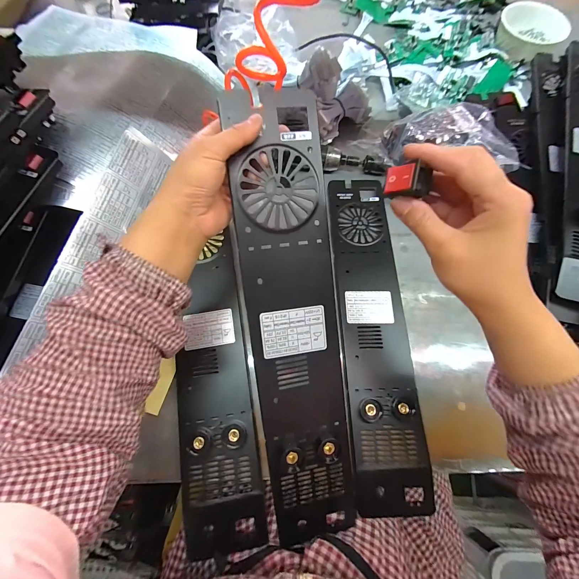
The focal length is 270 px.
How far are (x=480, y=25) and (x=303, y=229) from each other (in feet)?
2.540

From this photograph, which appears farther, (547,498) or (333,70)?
(333,70)

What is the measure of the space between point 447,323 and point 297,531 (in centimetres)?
34.4

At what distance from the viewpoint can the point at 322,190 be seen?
282mm

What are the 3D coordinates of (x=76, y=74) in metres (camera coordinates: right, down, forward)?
(-0.335, -0.339, 0.431)

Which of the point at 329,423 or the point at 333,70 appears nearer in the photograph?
the point at 329,423

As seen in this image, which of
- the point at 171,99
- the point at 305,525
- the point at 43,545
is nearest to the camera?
the point at 43,545

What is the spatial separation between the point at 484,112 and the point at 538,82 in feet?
0.557

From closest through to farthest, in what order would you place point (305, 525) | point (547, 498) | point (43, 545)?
point (43, 545) < point (547, 498) < point (305, 525)

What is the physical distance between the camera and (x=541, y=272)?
0.391 metres

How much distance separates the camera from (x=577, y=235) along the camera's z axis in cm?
37.8

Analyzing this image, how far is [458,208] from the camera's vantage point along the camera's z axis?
23.6 centimetres

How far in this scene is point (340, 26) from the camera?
0.682m

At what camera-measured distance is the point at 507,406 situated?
8.94 inches

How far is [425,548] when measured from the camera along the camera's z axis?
0.411 meters

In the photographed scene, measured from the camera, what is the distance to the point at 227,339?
0.388 metres

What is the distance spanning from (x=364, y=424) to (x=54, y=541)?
1.022 feet

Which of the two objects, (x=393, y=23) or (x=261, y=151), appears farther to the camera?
(x=393, y=23)

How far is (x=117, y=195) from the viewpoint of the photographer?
39.7 centimetres

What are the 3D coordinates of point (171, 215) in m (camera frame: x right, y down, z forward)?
(-0.100, -0.062, 0.232)

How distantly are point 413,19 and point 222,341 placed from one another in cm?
87.4

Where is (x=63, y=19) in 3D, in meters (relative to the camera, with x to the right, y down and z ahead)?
(-0.412, -0.490, 0.498)

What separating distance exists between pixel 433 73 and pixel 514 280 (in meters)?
0.610
